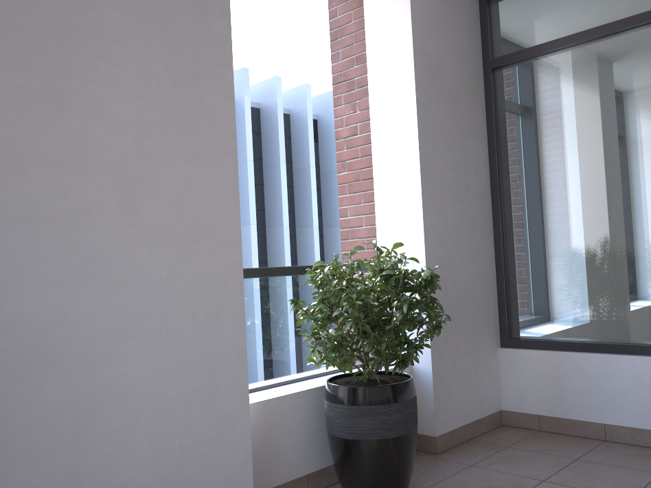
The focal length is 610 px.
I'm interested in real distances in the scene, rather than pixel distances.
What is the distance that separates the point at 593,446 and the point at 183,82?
9.54ft

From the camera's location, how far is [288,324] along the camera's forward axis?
315 cm

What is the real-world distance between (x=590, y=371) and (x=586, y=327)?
259 millimetres

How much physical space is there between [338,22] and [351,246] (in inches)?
56.8

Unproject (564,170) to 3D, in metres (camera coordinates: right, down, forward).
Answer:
(1.47, -0.45, 3.72)

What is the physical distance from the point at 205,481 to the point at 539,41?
320 centimetres

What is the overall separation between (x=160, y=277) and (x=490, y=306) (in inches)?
94.2

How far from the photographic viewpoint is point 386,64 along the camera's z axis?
365 cm

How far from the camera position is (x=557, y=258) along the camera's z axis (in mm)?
3749

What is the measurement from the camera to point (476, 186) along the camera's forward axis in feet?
12.9

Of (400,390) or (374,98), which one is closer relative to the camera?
(400,390)

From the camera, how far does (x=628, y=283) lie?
3.46 metres

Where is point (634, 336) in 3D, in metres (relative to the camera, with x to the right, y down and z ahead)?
(1.76, 0.53, 3.44)

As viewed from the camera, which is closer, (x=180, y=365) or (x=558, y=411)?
(x=180, y=365)

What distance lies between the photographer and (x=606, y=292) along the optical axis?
3546 mm

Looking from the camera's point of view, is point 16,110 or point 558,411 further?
point 558,411

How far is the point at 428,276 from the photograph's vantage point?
8.69 ft

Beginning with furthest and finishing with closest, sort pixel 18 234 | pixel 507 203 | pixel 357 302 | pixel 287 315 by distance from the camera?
pixel 507 203 → pixel 287 315 → pixel 357 302 → pixel 18 234

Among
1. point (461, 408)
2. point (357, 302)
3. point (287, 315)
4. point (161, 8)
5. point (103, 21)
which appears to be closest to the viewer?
point (103, 21)

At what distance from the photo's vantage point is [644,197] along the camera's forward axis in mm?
3398

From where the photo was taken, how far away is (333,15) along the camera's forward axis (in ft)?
13.0

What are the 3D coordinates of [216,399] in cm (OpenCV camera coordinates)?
(-43, 61, 240)

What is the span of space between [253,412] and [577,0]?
9.95 ft
